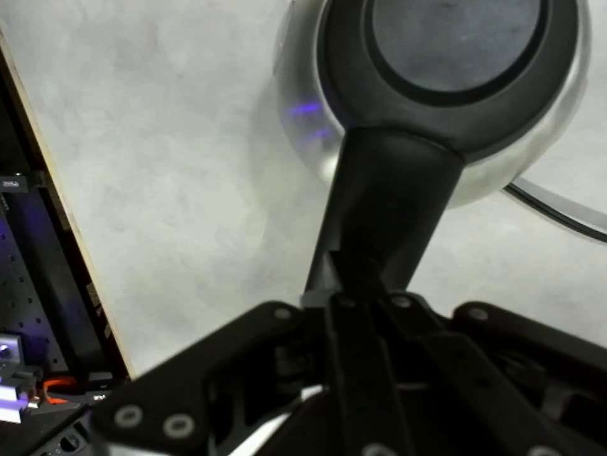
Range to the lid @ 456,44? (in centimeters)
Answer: 15.3 centimeters
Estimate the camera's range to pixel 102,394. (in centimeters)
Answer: 46.6 centimeters
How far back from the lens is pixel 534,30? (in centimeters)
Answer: 14.9 centimeters
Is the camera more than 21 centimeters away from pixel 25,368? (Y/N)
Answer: Y
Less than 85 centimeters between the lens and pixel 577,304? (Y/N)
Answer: Y
